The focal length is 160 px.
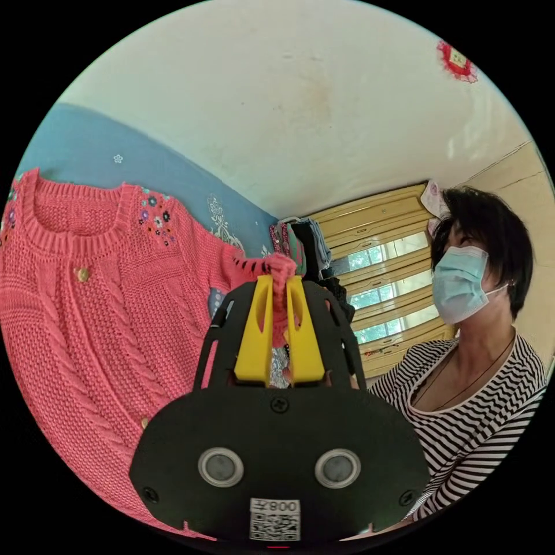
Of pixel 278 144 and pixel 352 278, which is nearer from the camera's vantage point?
pixel 278 144

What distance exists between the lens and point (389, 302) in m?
1.541

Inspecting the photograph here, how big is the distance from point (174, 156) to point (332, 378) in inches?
27.57

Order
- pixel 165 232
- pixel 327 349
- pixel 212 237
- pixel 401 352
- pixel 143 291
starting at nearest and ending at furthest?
pixel 327 349 → pixel 143 291 → pixel 165 232 → pixel 212 237 → pixel 401 352

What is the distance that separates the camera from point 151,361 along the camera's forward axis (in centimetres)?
22.9

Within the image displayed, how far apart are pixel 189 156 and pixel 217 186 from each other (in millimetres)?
197

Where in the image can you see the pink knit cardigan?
(86, 300)

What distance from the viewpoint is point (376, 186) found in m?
1.286

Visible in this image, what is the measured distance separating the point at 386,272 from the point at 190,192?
1809mm

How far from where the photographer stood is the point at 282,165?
0.753 m

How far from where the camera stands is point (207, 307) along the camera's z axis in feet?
1.445

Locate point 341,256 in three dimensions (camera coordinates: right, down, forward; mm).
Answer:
(645, -262, 1587)

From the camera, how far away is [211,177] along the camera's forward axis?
0.608 metres

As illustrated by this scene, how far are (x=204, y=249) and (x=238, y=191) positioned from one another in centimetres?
60.6

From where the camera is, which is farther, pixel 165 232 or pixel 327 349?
pixel 165 232

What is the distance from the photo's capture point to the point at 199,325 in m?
0.376

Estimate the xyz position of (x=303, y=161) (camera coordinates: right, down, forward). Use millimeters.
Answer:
(142, -683, 761)

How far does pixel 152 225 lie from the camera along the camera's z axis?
0.299m
